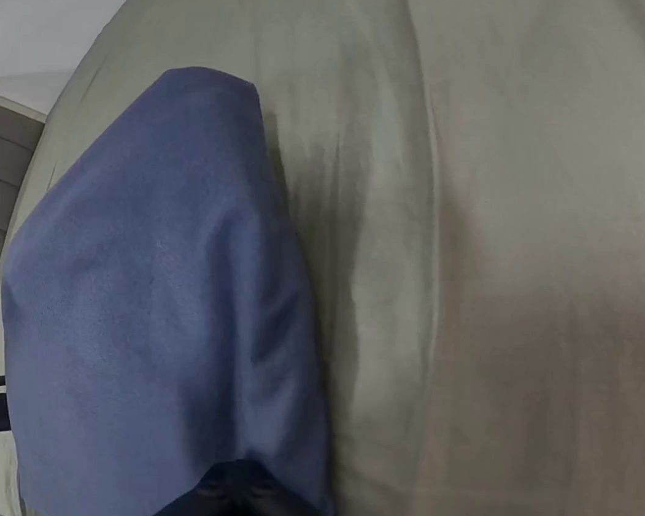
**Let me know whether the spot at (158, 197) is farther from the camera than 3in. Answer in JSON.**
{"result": true}

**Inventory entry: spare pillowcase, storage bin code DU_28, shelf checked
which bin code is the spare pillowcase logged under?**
The spare pillowcase is logged under bin code DU_28.

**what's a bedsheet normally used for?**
covering a mattress

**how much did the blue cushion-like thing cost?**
I can't tell its price from a photo.

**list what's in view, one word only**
Fabrics

